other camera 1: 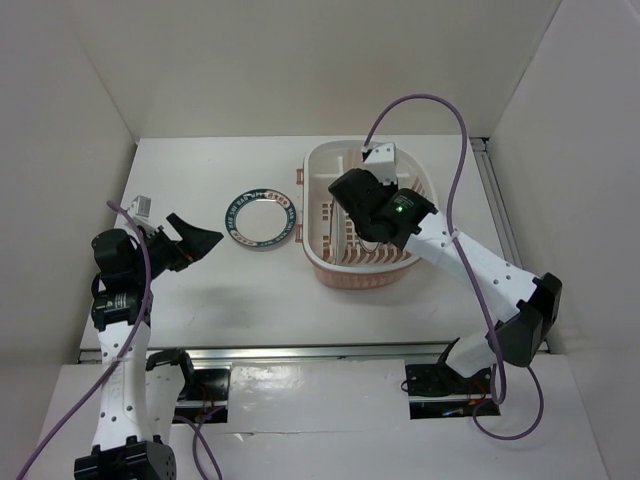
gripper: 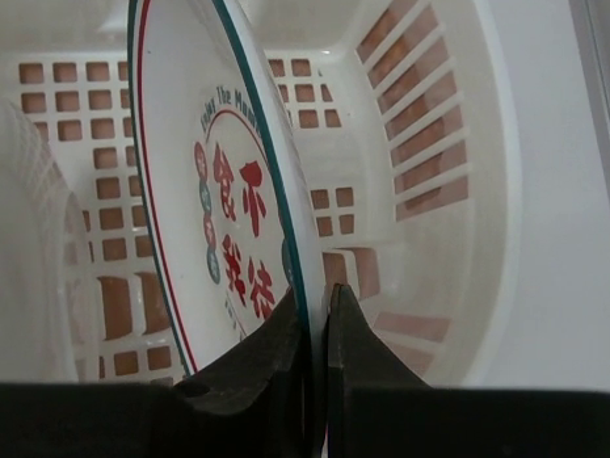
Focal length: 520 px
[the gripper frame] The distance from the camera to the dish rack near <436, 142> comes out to 338 millimeters.
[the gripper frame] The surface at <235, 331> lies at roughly 215 millimeters from the camera.
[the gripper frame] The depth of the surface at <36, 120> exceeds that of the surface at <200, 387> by 297 millimeters.
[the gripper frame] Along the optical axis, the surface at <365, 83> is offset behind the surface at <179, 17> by 227 millimeters.
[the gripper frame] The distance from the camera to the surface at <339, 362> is 87 millimeters.
